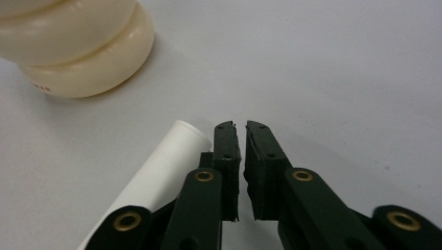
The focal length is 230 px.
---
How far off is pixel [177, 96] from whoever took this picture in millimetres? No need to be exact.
It's about 160 millimetres away.

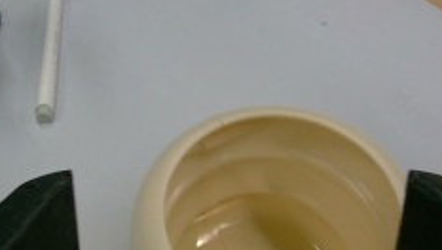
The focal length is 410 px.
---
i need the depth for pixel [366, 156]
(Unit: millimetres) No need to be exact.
152 millimetres.

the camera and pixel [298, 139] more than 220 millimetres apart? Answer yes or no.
No

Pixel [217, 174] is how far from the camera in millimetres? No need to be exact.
It's 173 millimetres away.

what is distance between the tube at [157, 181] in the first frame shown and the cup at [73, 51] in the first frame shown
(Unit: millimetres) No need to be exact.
96 millimetres or so.

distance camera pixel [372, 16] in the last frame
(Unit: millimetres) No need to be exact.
It's 361 millimetres away.

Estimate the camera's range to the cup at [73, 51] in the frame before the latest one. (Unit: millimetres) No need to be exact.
About 134 millimetres.

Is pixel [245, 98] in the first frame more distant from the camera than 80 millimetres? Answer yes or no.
Yes

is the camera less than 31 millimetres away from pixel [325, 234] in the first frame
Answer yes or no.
No

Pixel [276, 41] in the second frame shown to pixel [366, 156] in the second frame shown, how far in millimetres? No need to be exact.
I get 204 millimetres.

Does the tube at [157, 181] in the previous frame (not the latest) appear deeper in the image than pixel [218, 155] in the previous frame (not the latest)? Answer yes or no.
Yes

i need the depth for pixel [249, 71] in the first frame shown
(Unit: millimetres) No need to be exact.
That's 164 millimetres.

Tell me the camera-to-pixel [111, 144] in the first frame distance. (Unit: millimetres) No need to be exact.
The depth is 146 millimetres.

